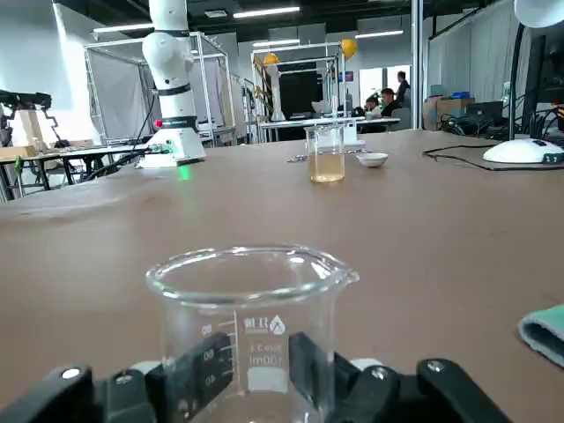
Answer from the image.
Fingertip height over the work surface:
3.1 cm
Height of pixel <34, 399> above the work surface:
6.1 cm
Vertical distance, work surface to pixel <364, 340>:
0.0 cm
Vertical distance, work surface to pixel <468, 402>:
5.4 cm
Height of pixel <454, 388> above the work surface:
5.3 cm
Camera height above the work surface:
12.5 cm
